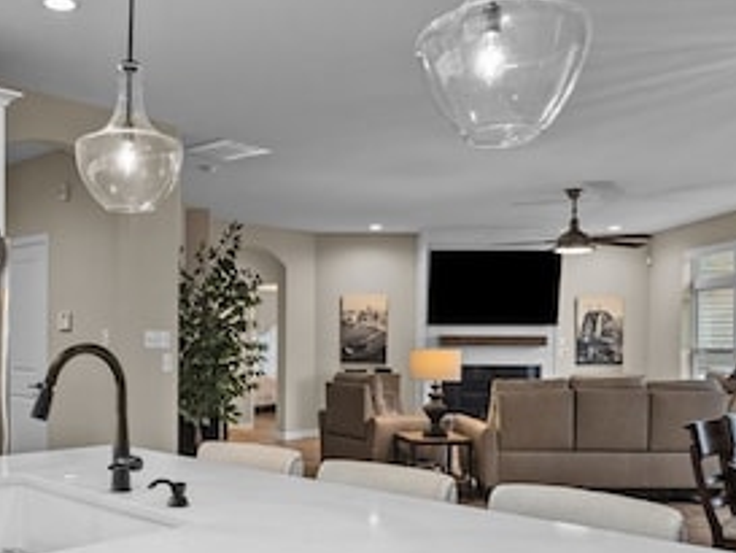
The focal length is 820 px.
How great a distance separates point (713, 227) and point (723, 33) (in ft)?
20.4

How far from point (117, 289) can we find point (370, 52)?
2.08m

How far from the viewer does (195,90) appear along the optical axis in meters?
4.56

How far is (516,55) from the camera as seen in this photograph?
1815 millimetres

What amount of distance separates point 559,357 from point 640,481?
14.8ft

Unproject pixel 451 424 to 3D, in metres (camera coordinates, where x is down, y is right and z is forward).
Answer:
(1.38, 0.73, 7.65)

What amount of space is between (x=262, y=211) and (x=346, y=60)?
474 centimetres

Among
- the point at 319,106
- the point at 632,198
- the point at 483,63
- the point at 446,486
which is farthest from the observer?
the point at 632,198

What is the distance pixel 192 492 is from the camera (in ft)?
6.92

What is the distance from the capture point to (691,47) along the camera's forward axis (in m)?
4.26

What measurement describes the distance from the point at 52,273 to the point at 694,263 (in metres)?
7.65

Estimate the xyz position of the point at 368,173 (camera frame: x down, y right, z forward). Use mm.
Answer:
(-835, -42, 7020)

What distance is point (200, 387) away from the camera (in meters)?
6.02

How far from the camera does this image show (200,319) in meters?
6.11

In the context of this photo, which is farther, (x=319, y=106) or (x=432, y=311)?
(x=432, y=311)

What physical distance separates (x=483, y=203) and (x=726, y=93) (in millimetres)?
3887

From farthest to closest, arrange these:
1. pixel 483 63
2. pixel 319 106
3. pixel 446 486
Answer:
pixel 319 106 → pixel 446 486 → pixel 483 63

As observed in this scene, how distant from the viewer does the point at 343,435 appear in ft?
25.9

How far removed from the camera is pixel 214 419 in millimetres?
6223

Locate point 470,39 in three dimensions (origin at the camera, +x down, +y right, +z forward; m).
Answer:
(-0.49, 0.20, 1.81)

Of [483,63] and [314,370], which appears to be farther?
[314,370]

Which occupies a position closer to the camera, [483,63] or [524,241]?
[483,63]

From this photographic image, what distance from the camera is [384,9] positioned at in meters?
3.62
